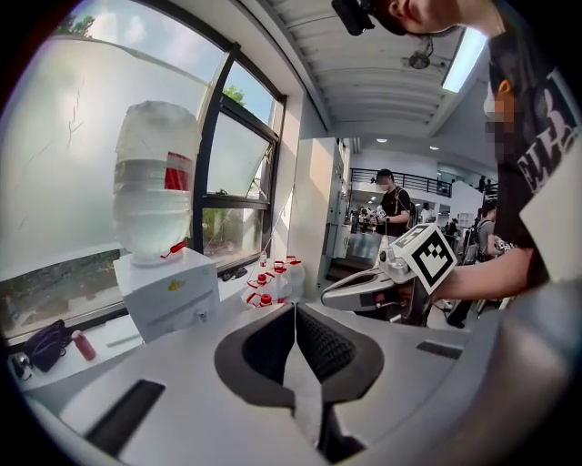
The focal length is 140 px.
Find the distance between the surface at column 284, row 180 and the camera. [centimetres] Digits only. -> 157.1
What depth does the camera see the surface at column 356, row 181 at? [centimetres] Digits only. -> 663.5
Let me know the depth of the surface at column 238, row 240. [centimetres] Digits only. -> 156.8
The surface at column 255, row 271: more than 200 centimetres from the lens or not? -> no
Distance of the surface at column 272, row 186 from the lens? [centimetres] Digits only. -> 163.8
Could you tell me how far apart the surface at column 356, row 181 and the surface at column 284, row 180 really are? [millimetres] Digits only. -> 6507
